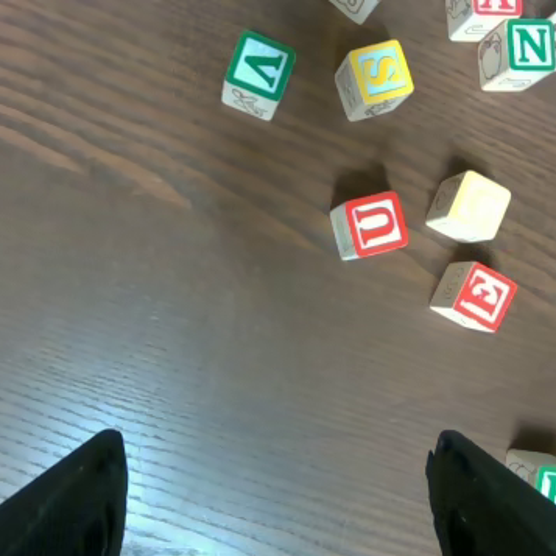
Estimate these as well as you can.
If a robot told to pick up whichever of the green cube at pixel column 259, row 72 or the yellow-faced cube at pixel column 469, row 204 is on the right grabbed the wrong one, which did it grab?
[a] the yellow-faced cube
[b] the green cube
b
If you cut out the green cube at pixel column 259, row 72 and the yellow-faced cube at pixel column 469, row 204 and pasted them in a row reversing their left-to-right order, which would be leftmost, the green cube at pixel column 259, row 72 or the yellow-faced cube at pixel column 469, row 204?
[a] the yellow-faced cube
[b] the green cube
a
